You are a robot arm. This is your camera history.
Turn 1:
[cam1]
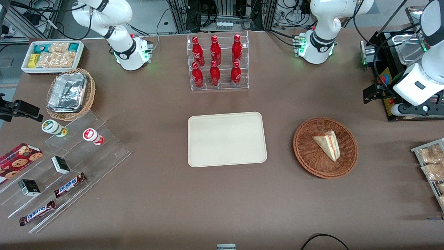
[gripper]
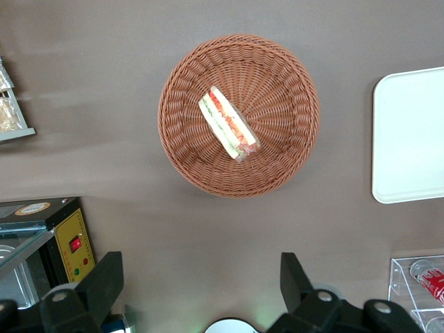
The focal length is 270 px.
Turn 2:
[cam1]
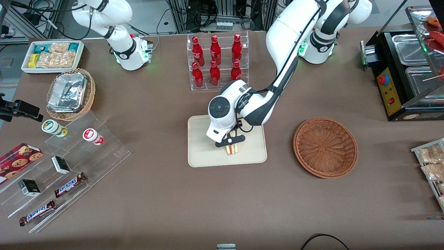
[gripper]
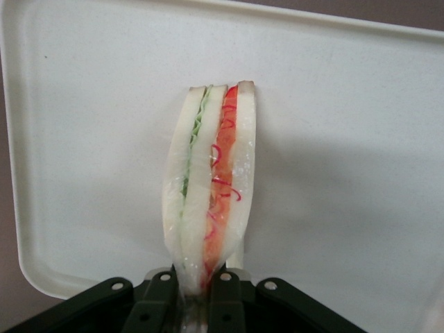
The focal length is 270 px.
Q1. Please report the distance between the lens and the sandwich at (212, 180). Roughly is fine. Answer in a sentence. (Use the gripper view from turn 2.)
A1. The sandwich at (212, 180) sits about 0.14 m away.

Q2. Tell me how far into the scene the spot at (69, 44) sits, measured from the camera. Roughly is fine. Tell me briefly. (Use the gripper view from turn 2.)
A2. 0.20 m, roughly.

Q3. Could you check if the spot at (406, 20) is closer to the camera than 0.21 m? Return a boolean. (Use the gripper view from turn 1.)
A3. False

